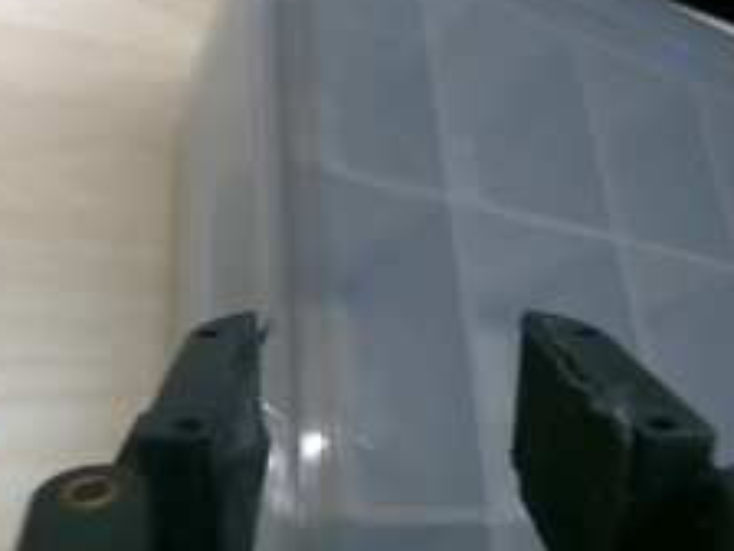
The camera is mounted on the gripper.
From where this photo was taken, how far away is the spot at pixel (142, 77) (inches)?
8.8 in
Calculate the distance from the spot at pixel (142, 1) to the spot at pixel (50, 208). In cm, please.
8.4 cm
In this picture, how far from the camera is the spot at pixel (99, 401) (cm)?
17.9 cm
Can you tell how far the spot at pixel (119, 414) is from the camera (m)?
0.181 m
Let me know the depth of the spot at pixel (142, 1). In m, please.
0.235 m
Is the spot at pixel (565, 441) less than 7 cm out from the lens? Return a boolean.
false
